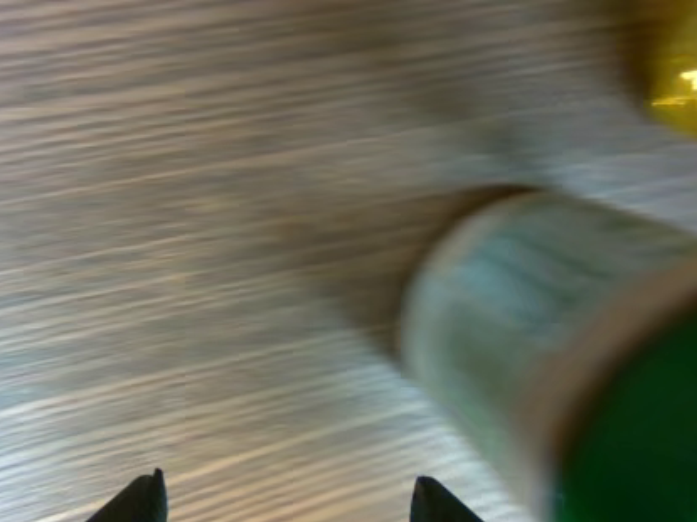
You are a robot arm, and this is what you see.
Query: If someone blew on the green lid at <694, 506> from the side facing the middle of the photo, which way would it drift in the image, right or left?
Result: right
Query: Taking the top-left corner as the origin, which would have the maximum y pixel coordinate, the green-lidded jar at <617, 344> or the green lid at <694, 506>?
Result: the green lid
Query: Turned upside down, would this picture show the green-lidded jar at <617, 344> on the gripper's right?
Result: no
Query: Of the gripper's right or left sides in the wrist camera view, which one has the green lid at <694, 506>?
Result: right
